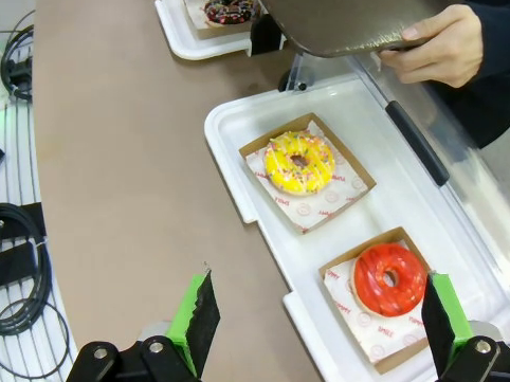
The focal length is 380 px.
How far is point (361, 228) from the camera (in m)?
0.502
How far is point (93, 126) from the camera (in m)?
0.502
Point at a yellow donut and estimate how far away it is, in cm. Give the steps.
Location: (297, 158)
Edges: (265, 163), (334, 163)
Apparent size = 334 − 265 = 69 px
True size ≈ 9.6 cm
Depth = focal length × true size ÷ apparent size = 380 × 9.6 ÷ 69 = 52.9 cm
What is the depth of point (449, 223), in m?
0.534
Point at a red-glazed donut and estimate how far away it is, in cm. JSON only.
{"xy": [382, 264], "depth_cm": 45.1}
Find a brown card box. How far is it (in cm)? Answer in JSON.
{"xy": [394, 236], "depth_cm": 48.1}
